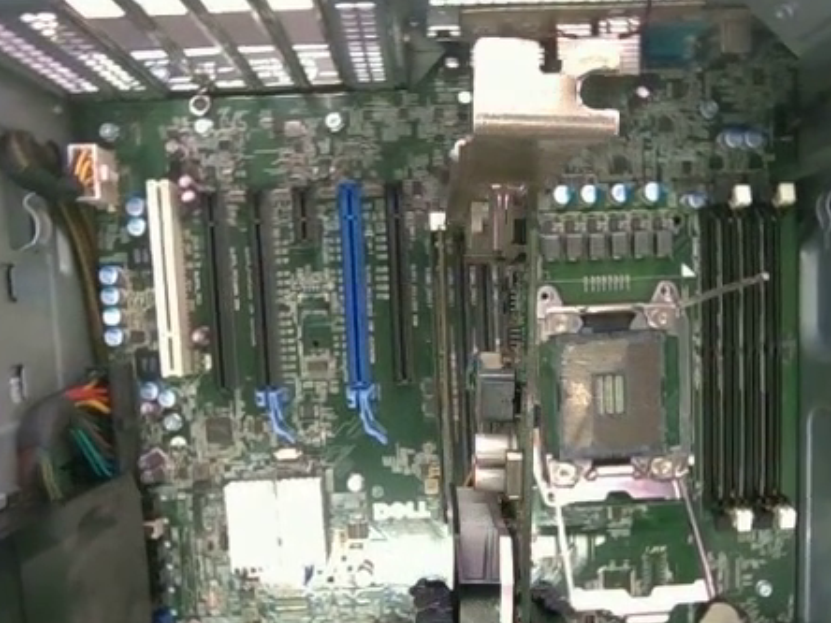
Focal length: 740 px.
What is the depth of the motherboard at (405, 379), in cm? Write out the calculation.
Physical span ≈ 30.4 cm
Opposite edges: (139, 390), (795, 363)
Span in the image = √((795 − 139)² + (390 − 363)²) = 657 px
Distance = focal length × physical span ÷ span in the image = 740 × 30.4 ÷ 657 = 34.2 cm
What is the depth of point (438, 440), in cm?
34.5
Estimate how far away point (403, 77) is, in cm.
31.6
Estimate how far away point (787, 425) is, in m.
0.348
